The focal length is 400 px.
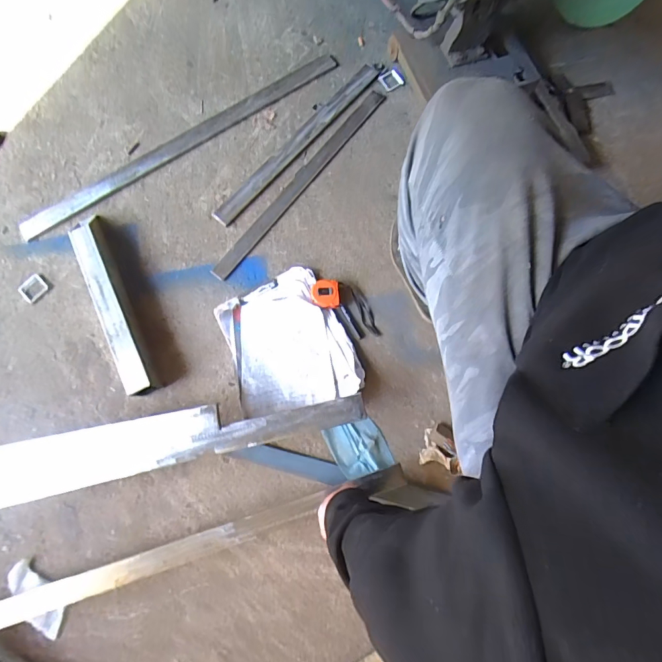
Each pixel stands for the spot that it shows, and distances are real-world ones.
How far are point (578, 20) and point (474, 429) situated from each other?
2.532ft

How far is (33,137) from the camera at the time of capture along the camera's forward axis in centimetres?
96.3

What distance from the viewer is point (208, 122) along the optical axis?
952mm

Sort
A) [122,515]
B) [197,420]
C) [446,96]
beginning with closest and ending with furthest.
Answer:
[446,96], [197,420], [122,515]

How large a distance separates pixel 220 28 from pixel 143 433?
1.056 m

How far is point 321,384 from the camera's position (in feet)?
2.739

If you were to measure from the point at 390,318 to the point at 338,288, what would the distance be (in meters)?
0.132

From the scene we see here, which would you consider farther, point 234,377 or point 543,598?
point 234,377

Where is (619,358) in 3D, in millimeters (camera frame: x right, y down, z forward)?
(142, 13, 201)

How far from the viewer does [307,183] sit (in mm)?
947

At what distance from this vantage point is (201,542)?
739mm

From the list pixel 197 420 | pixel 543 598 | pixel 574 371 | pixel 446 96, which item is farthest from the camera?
pixel 197 420

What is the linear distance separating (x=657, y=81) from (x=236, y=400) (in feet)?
4.418

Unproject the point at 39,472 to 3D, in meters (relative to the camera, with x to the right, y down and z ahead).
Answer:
(-0.530, 0.254, 0.745)

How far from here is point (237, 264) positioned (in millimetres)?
901

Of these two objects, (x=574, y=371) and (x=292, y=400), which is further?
(x=292, y=400)

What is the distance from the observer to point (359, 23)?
1.003 m

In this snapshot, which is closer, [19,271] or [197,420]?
[197,420]

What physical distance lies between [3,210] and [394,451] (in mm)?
1064

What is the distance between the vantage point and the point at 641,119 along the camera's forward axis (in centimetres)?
98.9

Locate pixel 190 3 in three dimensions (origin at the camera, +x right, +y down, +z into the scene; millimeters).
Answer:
(-394, -921, 1035)

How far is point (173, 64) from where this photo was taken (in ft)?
3.250

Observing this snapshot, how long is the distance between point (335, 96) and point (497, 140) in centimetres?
74.4
